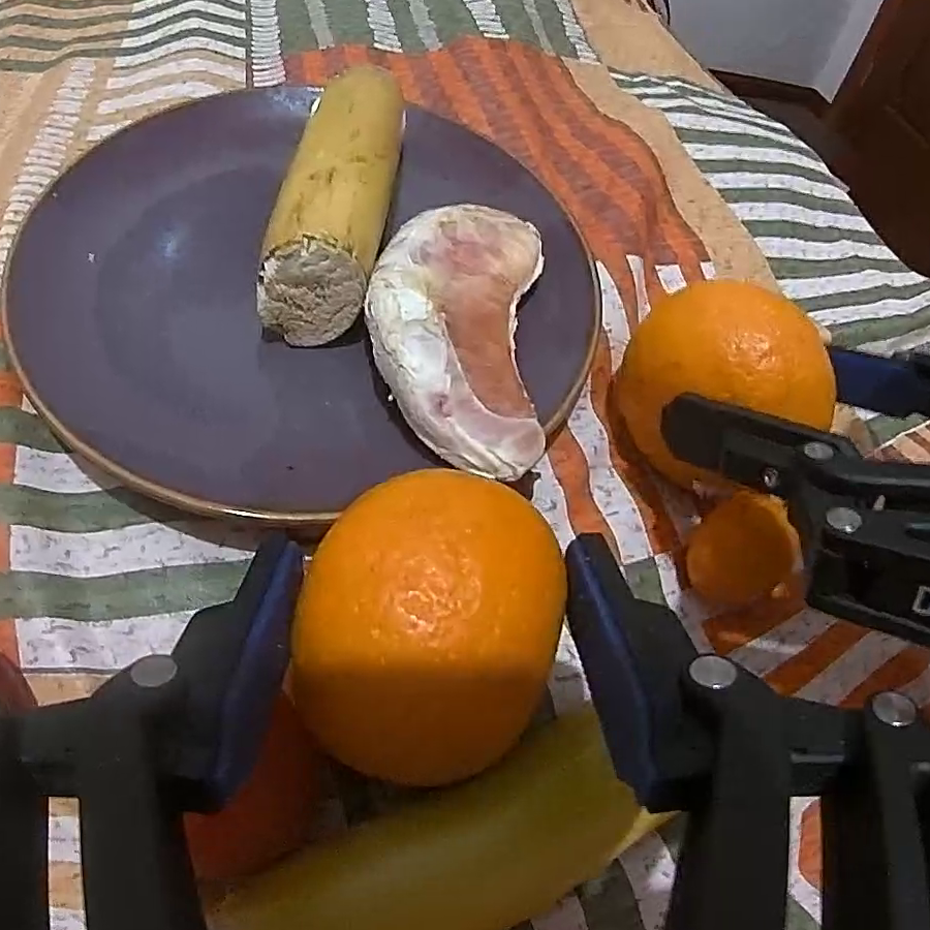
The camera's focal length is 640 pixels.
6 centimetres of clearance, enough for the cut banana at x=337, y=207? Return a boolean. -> true
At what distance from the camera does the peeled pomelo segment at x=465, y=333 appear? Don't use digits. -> seventeen centimetres
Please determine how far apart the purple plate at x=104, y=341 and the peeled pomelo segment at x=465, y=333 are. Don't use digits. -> eleven centimetres
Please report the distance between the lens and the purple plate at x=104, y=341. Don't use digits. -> seventeen centimetres
